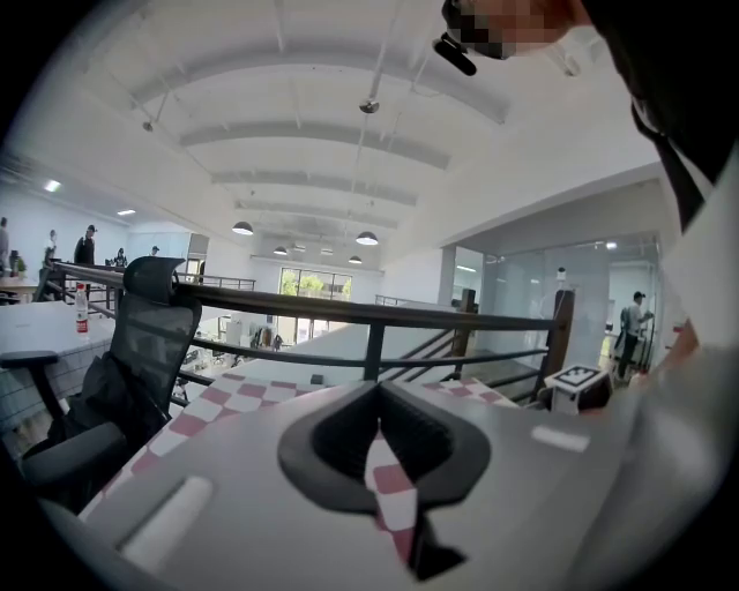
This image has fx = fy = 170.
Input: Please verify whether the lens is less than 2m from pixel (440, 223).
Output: No.
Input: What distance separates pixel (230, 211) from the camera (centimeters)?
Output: 402.4cm.
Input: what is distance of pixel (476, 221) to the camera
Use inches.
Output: 85.7in.
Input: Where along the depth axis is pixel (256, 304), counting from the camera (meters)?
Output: 0.552m.
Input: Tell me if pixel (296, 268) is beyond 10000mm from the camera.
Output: No.
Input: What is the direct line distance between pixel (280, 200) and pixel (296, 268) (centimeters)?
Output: 218.8cm.
